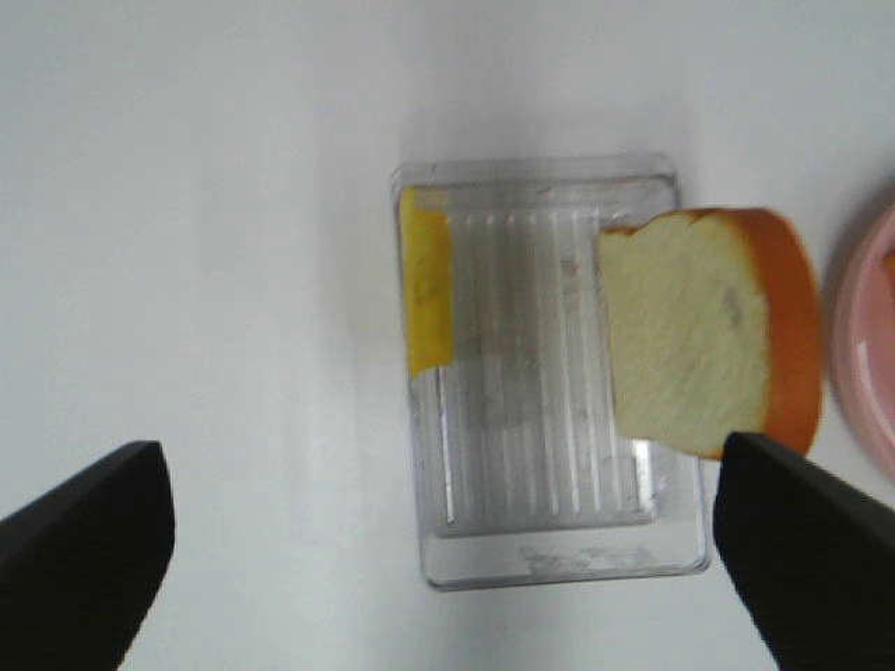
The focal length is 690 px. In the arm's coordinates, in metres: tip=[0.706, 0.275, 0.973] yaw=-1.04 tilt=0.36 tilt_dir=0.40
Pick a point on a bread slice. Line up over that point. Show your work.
Bread slice: pixel (709, 294)
Spot straight below the gripper: (414, 371)
Error right in the picture: about 0.109 m
Error up in the picture: about 0.038 m
Picture right, in the arm's axes = (cos(yaw), sin(yaw)) = (cos(-1.04), sin(-1.04)) = (0.506, -0.862)
Picture up, in the arm's axes = (-sin(yaw), cos(yaw)) = (0.862, 0.506)
Move = error right * picture right + error up * picture up = 0.109 * (0.506, -0.862) + 0.038 * (0.862, 0.506) = (0.088, -0.075) m
Target = tip + move = (0.706, 0.275) + (0.088, -0.075) = (0.794, 0.200) m
Distance to move = sqrt(0.088^2 + (-0.075)^2) = 0.116 m
Lined up to begin with (within 0.02 m)? 0.116 >= 0.02, so no
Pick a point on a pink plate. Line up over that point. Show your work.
Pink plate: pixel (864, 301)
Spot straight below the gripper: (414, 371)
Error right in the picture: about 0.239 m
Error up in the picture: about 0.038 m
Picture right, in the arm's axes = (cos(yaw), sin(yaw)) = (cos(-1.04), sin(-1.04)) = (0.506, -0.862)
Picture up, in the arm's axes = (-sin(yaw), cos(yaw)) = (0.862, 0.506)
Move = error right * picture right + error up * picture up = 0.239 * (0.506, -0.862) + 0.038 * (0.862, 0.506) = (0.154, -0.187) m
Target = tip + move = (0.706, 0.275) + (0.154, -0.187) = (0.860, 0.088) m
Distance to move = sqrt(0.154^2 + (-0.187)^2) = 0.242 m
Lined up to begin with (within 0.02 m)? 0.242 >= 0.02, so no
